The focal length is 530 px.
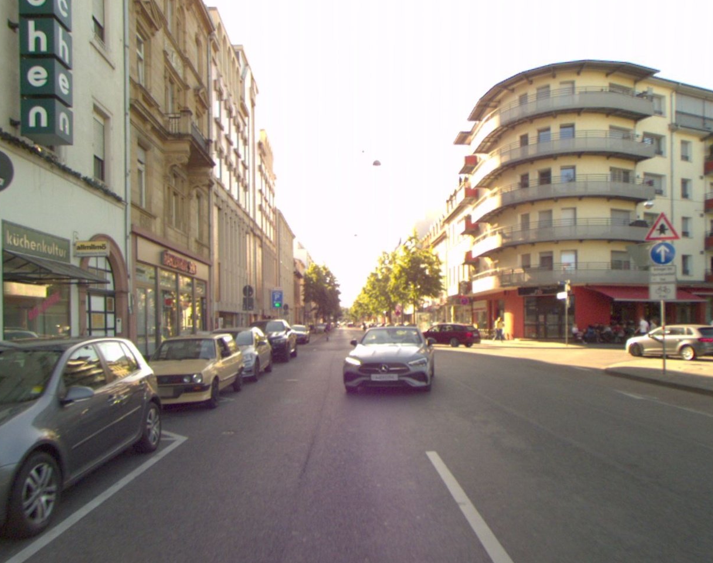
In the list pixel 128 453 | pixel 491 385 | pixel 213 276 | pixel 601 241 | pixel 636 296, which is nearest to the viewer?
pixel 128 453

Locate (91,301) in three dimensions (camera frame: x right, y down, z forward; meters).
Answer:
(-7.39, 0.59, 14.64)

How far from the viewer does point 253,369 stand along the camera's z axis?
13597 millimetres

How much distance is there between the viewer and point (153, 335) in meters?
18.9

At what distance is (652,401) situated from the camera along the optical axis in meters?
10.4

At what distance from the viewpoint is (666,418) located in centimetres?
863

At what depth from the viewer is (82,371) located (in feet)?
17.4

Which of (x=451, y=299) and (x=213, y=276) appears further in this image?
(x=451, y=299)

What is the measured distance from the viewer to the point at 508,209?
39517mm

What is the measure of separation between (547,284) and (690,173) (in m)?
15.0

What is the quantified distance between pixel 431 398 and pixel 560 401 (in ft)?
8.05

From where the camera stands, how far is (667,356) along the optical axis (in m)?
22.6

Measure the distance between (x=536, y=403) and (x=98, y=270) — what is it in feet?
40.1

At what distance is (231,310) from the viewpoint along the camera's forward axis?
104ft

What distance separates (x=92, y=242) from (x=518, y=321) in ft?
100

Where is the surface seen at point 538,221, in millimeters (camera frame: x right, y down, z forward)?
(12278, -3934, 37102)

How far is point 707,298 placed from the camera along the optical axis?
121 feet

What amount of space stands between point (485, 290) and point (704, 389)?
33.1m

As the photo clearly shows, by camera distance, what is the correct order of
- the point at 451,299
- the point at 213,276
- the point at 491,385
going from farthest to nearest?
the point at 451,299 → the point at 213,276 → the point at 491,385

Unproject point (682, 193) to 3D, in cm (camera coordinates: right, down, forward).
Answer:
(2349, -617, 3998)

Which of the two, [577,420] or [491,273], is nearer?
[577,420]

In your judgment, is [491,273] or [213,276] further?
[491,273]

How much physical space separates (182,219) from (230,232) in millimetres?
9370
